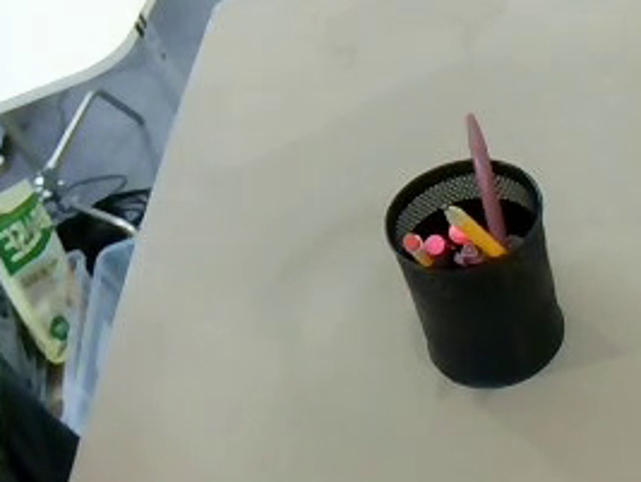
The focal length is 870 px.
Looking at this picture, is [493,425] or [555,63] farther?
[555,63]

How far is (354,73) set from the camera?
0.76m

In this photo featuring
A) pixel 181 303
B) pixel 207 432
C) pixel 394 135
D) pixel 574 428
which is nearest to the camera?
pixel 574 428

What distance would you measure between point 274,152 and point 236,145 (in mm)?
43

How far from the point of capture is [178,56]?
290.5cm

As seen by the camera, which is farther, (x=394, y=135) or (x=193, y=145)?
(x=193, y=145)

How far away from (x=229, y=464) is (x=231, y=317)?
11.8 centimetres

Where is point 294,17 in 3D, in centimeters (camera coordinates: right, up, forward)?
(-2.8, 22.9, 87.1)

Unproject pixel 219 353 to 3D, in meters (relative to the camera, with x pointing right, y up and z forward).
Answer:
(-0.067, -0.074, 0.569)

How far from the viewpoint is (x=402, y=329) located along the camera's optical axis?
532 mm

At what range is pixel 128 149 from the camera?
2.65 metres

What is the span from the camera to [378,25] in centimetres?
80.6

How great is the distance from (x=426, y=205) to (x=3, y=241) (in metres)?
1.56

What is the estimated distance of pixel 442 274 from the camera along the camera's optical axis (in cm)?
41.7

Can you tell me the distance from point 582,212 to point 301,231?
20.0cm

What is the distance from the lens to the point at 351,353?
20.95 inches

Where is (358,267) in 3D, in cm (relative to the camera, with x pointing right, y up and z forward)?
(2.6, -1.7, 58.3)

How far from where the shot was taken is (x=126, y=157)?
262.4 centimetres

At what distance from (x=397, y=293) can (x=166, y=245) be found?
0.678 feet

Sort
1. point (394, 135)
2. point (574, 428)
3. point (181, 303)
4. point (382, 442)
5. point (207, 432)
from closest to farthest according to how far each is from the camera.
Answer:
1. point (574, 428)
2. point (382, 442)
3. point (207, 432)
4. point (181, 303)
5. point (394, 135)

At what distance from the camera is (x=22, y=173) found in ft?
9.41

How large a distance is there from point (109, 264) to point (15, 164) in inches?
46.37

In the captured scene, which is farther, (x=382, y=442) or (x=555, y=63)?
(x=555, y=63)
